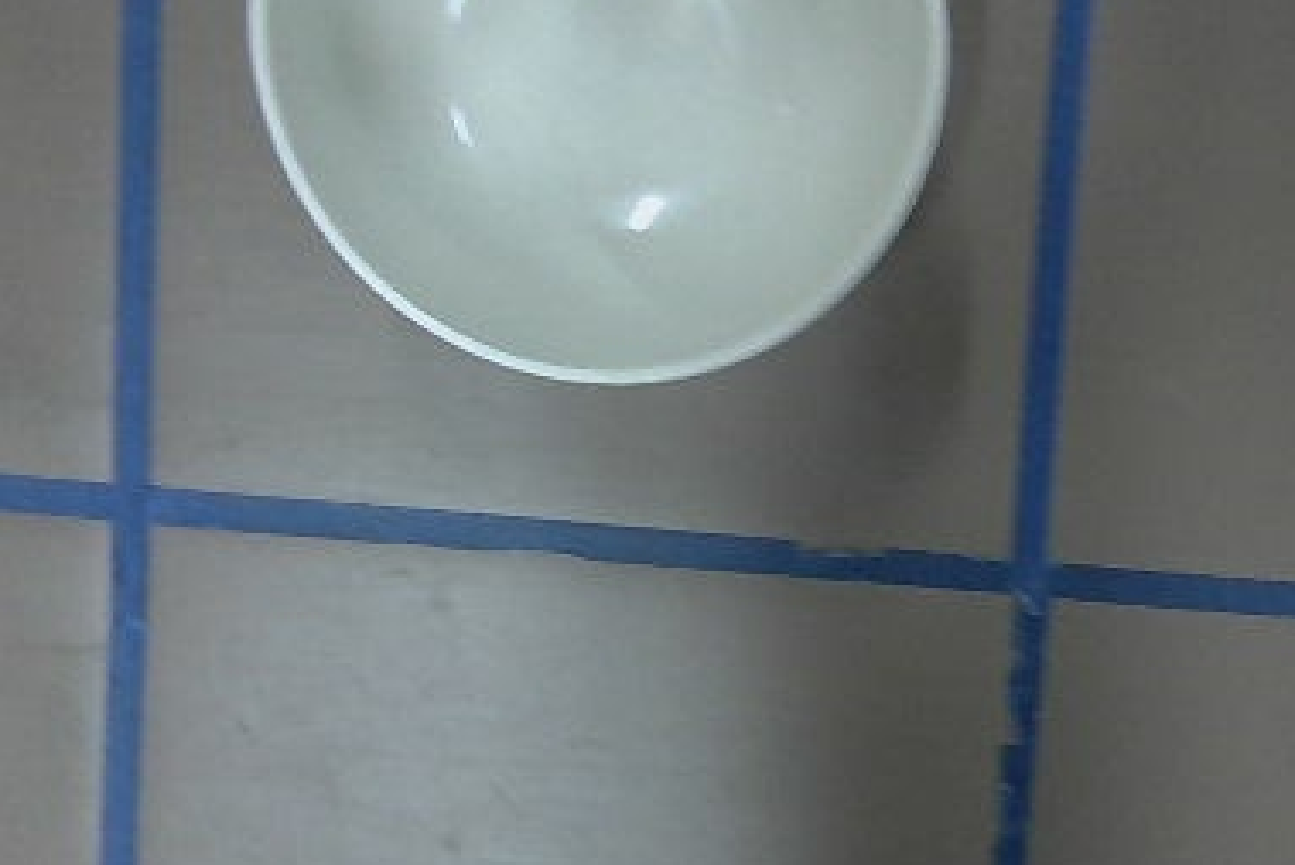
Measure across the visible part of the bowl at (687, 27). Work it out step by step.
True size ≈ 15.1 cm
Edge pixels: (251, 27), (944, 27)
Size in pixels = 944 - 251 = 693 px
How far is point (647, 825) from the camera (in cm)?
43.6
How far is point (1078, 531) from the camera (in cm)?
43.4
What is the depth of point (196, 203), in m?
0.413
